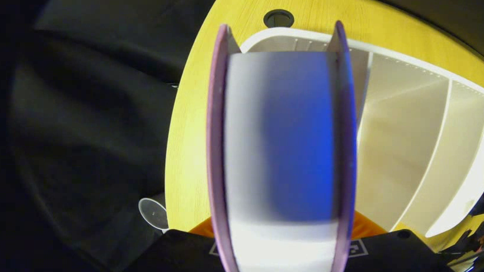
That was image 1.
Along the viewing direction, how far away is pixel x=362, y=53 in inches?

3.8

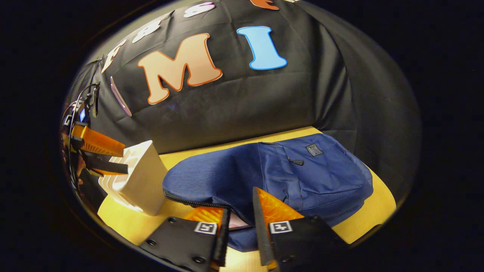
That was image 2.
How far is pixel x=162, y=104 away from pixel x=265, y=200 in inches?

24.9

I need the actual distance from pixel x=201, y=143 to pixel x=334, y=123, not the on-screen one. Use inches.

31.3

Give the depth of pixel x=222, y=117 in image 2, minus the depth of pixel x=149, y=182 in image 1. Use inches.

-9.2

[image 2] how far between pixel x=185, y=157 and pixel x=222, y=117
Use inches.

12.3

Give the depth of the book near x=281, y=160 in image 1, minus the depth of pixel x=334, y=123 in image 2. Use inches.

-20.1

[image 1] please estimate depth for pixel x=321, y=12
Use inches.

10.0

